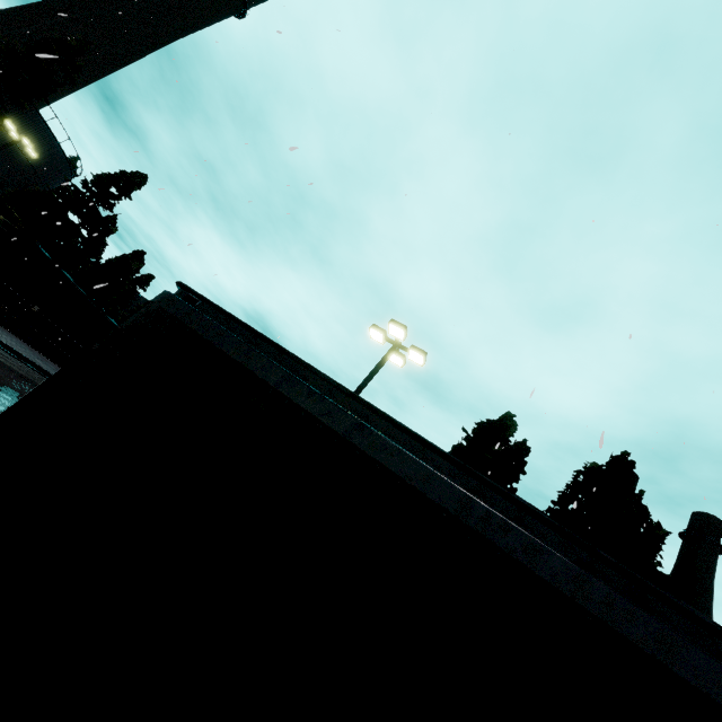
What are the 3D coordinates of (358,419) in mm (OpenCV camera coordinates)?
(-13, 268, 1663)

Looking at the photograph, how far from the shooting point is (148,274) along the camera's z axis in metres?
67.3

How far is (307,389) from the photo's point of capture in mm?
1763

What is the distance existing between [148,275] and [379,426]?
78.3m

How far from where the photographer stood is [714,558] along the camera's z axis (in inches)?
1330

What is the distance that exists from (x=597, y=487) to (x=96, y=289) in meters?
61.7

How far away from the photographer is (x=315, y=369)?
1.82 meters

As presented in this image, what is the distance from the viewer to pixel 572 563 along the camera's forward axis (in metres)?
1.29

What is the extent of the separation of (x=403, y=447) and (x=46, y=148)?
47.4 meters

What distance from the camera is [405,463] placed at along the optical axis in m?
1.53

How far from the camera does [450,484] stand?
57.9 inches

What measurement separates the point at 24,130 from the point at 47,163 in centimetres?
338

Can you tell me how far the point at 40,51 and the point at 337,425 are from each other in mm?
43193

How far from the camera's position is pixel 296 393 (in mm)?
1758

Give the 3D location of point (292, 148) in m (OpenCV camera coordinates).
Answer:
(-0.53, -1.64, 2.78)

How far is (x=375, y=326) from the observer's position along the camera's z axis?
13.8 meters

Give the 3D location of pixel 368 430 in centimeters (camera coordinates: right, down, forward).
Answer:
(3, 31, 162)

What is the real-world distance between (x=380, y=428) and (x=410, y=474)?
0.26 metres
